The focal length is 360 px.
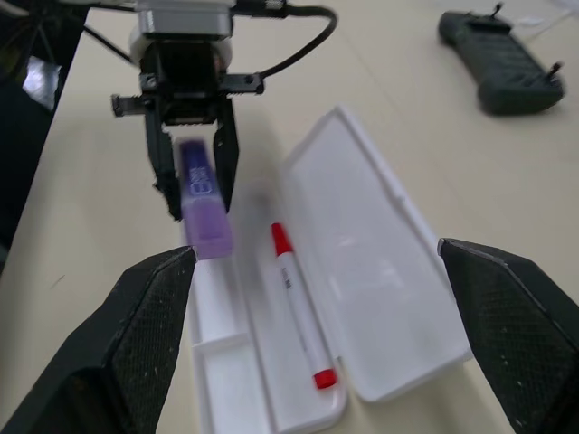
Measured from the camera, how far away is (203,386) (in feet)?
0.727

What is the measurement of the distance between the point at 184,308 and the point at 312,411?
158 millimetres

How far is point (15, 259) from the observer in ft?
0.916

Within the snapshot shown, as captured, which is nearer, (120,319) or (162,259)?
(120,319)

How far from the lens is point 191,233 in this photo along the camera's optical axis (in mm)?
206

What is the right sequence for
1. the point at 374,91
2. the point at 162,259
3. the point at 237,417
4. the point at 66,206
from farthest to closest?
the point at 374,91
the point at 66,206
the point at 237,417
the point at 162,259

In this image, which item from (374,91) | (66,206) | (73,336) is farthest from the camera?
(374,91)

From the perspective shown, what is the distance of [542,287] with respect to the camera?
67 mm

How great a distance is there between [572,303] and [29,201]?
37.9 centimetres

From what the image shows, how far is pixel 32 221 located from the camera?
0.302 meters

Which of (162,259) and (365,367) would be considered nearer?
(162,259)

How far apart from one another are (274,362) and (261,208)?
0.128 meters

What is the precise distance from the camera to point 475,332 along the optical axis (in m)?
0.084

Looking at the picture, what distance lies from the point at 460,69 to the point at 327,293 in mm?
396

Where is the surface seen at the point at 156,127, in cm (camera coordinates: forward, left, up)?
(21.5, 7.7, 5.4)

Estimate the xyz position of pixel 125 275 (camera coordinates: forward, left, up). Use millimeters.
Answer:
(75, 34, -12)

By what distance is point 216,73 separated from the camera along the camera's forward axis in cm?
22.0

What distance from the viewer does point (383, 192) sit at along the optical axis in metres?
0.219

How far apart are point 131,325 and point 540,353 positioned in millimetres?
72

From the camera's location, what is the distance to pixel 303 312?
245 millimetres

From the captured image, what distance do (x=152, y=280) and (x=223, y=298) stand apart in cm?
18.7

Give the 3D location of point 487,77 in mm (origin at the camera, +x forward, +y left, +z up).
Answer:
(403, -232, 160)
